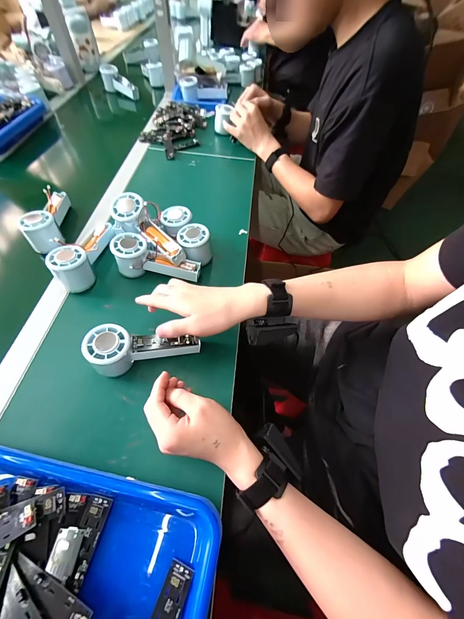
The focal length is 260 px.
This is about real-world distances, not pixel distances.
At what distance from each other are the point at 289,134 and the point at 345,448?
2.999 ft

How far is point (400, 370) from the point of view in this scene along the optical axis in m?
0.33

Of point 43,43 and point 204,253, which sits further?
point 43,43

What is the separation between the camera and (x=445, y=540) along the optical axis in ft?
0.73

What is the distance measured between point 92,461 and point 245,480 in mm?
188

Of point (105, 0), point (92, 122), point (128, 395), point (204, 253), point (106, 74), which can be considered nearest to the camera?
point (128, 395)

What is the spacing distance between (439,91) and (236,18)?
1188 millimetres

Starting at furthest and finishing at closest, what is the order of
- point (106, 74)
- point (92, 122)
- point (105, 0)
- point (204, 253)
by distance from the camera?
point (105, 0)
point (92, 122)
point (106, 74)
point (204, 253)

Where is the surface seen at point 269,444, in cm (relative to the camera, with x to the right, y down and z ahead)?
(4.7, 16.8, 32.9)

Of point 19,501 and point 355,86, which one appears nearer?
point 19,501

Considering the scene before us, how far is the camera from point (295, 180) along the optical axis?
665 mm

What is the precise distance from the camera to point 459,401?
0.825ft

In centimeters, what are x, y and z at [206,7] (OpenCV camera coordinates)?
(-10.9, -131.2, 114.9)

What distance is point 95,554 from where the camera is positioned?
254mm

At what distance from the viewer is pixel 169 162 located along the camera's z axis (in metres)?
0.70

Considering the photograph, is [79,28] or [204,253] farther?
[79,28]

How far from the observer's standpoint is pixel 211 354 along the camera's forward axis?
1.322 ft

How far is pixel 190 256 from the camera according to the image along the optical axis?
0.47 meters

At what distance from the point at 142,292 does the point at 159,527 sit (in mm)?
330

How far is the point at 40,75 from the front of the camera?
85.2 cm

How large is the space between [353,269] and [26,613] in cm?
49.0

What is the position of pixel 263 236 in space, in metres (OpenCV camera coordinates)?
(0.105, -0.247, 0.892)

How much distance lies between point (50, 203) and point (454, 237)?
2.197ft
